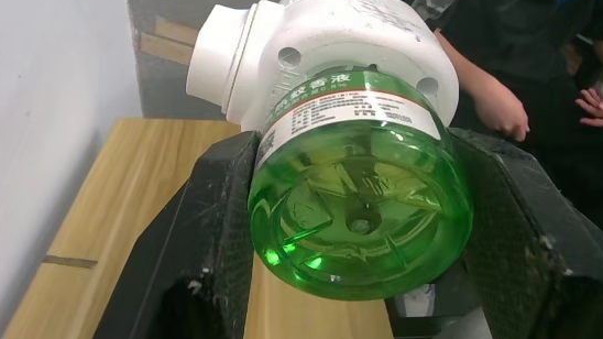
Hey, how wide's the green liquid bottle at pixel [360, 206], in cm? I'd estimate 3.8 centimetres.
